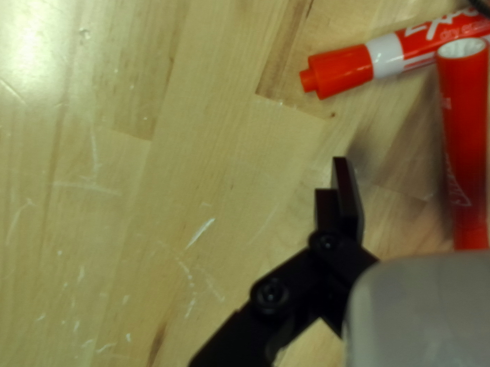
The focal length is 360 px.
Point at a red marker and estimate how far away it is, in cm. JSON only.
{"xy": [401, 51], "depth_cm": 13.8}
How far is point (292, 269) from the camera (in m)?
0.100
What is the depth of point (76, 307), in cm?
19.2
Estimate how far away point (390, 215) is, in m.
0.193
